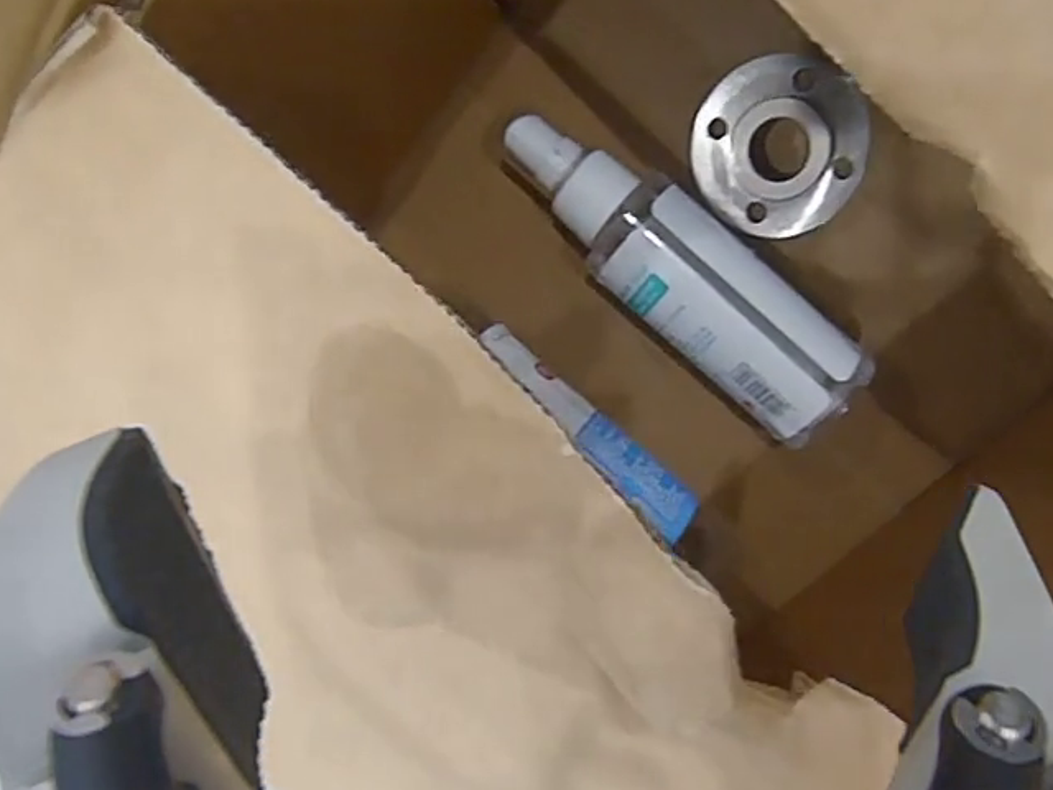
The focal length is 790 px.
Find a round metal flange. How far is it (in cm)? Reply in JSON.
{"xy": [782, 137], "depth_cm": 25.6}
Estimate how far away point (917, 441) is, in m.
0.28
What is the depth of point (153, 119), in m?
0.13
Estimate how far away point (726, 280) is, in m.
0.24
